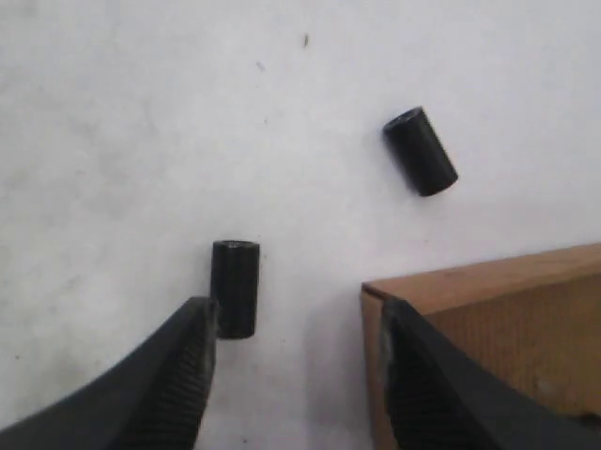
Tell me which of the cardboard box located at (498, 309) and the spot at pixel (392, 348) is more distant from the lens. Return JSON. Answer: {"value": "cardboard box located at (498, 309)"}
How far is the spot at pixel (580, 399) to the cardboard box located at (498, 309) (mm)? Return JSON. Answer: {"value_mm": 73}
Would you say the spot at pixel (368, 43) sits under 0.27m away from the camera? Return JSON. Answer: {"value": true}
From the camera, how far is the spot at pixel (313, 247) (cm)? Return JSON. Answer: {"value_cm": 19.2}
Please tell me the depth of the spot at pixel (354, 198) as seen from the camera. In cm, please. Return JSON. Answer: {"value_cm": 19.7}
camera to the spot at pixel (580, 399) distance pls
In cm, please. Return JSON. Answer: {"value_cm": 23.6}
